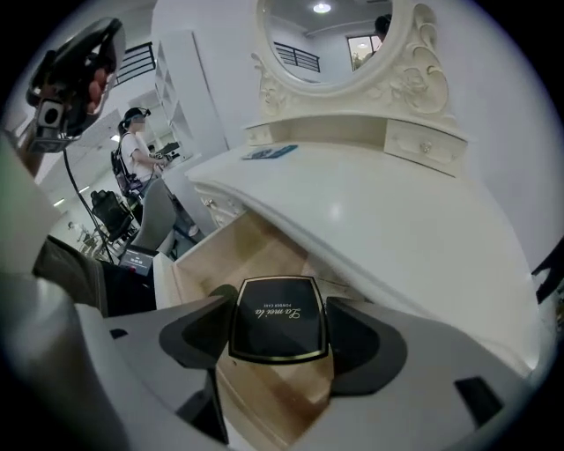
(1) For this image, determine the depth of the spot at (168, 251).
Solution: about 693 mm
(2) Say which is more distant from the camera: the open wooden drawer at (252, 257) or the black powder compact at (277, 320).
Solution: the open wooden drawer
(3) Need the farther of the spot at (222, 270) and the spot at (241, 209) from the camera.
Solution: the spot at (241, 209)
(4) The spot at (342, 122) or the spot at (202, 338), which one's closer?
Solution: the spot at (202, 338)
